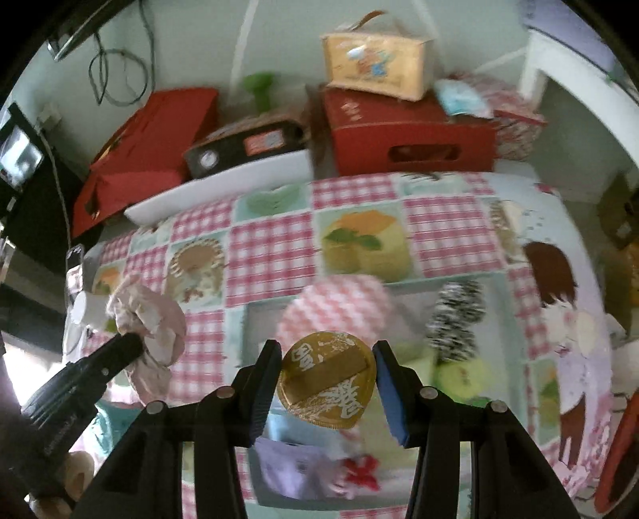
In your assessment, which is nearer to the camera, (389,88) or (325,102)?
(389,88)

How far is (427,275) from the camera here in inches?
10.74

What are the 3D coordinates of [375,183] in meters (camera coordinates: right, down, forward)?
(0.076, -0.143, 0.333)

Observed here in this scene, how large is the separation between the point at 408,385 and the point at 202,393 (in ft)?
0.877

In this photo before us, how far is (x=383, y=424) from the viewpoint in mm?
208

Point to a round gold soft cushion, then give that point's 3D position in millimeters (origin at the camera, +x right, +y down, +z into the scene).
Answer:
(328, 383), at (2, 48, 109)

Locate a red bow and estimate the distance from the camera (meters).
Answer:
[360, 475], 0.178 meters

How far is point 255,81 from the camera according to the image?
0.395 m

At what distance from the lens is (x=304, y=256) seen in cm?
30.4

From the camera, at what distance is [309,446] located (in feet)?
0.584

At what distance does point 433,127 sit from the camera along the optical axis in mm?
337

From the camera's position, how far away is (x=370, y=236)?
0.301 m

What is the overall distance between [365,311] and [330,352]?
0.400 feet

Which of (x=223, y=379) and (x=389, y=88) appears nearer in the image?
(x=223, y=379)

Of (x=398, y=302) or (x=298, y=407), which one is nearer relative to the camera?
(x=298, y=407)

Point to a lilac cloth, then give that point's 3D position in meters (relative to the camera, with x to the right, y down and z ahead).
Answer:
(288,463), at (-0.031, 0.160, 0.170)

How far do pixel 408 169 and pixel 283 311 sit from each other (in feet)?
1.088

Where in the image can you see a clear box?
[399, 296]

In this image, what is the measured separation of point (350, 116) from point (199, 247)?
0.332 m

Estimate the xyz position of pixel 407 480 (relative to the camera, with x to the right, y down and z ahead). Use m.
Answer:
(0.088, 0.208, 0.183)

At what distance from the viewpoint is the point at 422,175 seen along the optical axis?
332 millimetres
